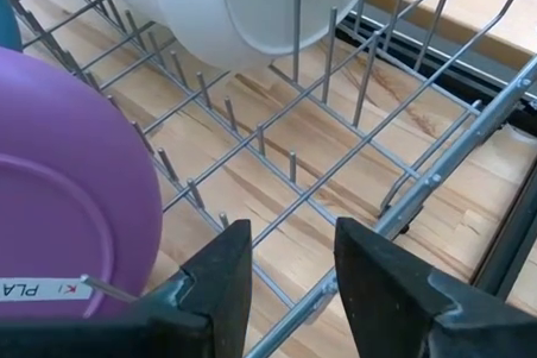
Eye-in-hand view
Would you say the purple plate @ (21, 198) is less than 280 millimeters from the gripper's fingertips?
yes
